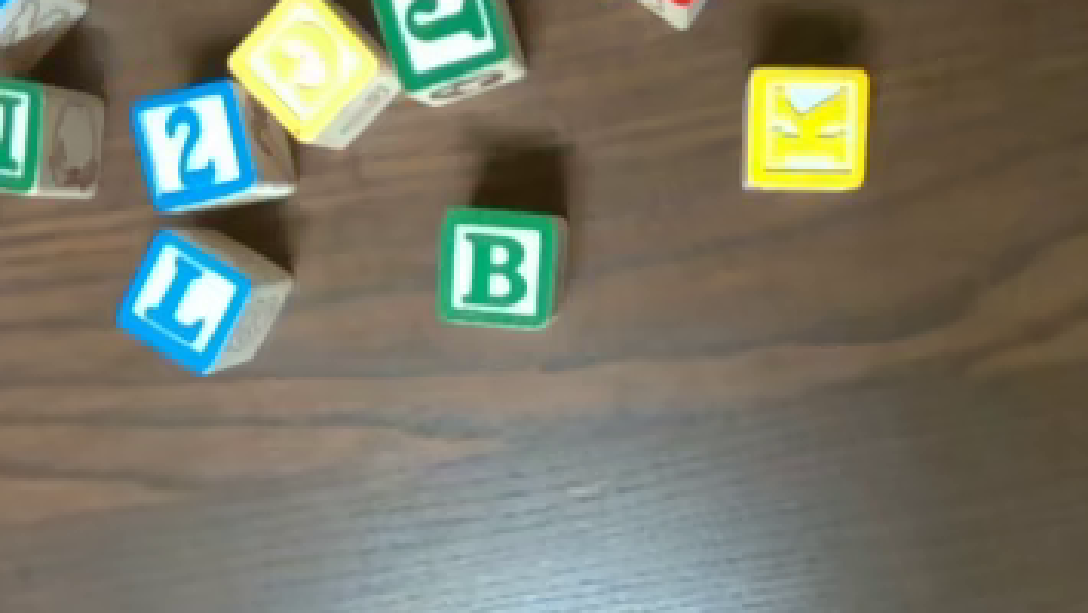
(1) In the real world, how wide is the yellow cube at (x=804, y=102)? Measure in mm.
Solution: Somewhere near 31 millimeters.
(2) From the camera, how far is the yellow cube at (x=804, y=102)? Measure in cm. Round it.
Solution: 26 centimeters or so.
